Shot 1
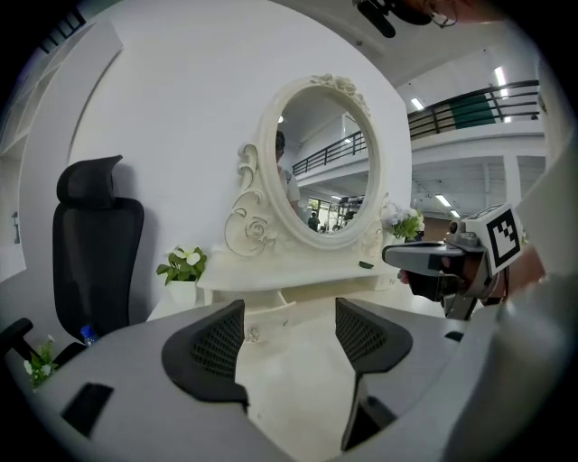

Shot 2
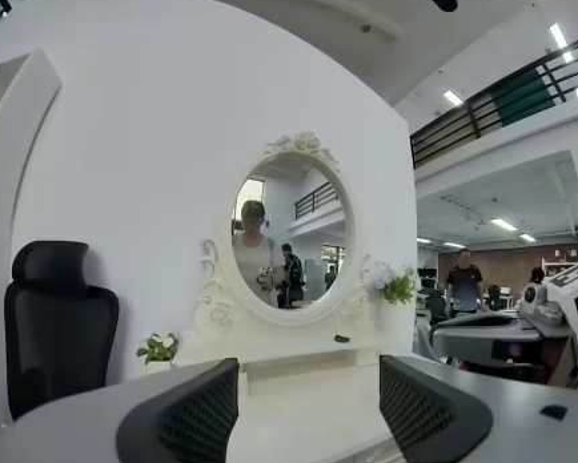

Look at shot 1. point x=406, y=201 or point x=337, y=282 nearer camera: Point x=337, y=282
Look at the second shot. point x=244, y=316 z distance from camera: 23.6in
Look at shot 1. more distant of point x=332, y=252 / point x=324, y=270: Point x=332, y=252
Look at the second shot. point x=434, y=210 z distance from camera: 137.4in
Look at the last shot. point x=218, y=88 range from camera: 29.7in
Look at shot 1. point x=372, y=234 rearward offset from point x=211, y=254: 8.0in
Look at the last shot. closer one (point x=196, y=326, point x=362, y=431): Point x=362, y=431
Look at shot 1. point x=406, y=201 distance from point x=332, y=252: 26.4in
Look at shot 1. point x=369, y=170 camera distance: 21.5in
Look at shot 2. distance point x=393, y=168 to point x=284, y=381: 42.2in
